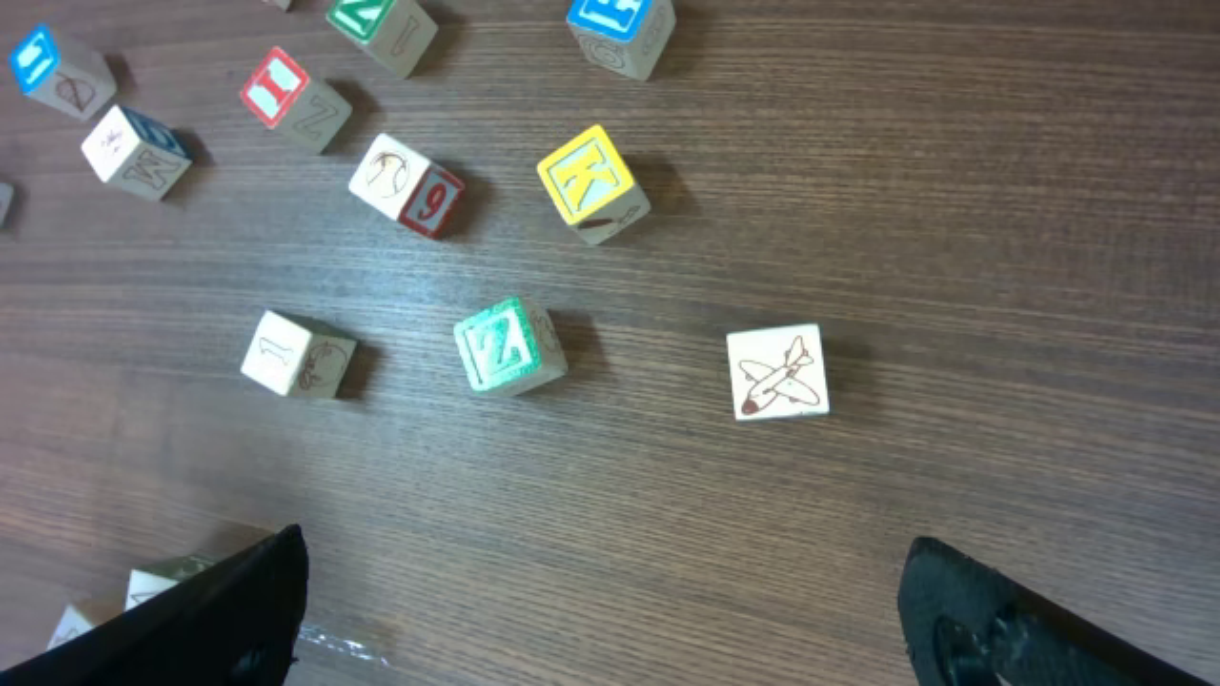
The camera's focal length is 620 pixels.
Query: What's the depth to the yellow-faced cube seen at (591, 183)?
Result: The camera is 0.23 metres from the yellow-faced cube seen at (591, 183).
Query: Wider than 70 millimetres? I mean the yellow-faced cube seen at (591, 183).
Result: no
